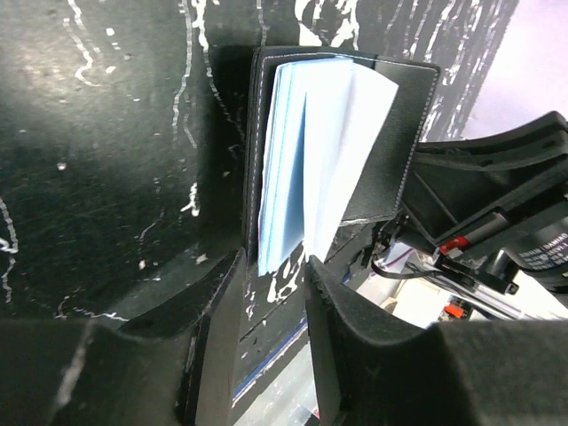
The camera sees the point at (303, 358) at a depth of 42 cm.
The segment joining the point at (51, 201) and the point at (303, 358) has a length of 38 cm.
The vector from the point at (151, 40) to the point at (91, 130) has a length of 3 cm.
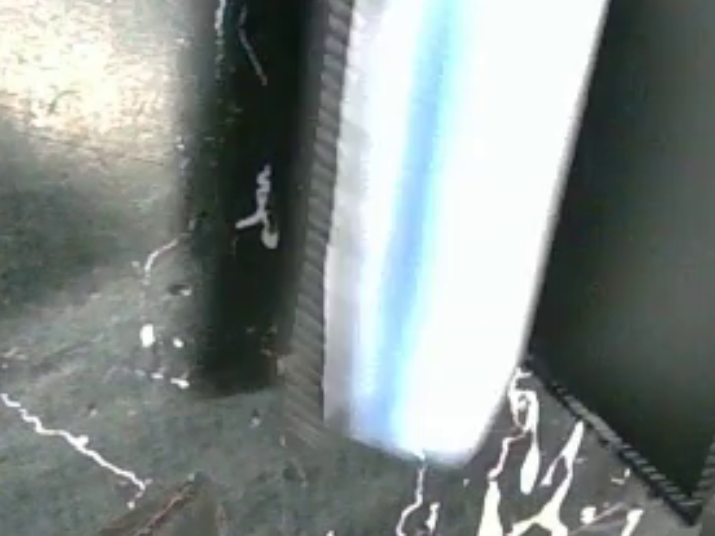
The camera sees the point at (317, 529) at a depth of 23 cm.
The segment joining the point at (410, 475) and the point at (19, 9) has a length of 14 cm.
The vector from the point at (185, 374) to the point at (317, 529) has a length of 6 cm.
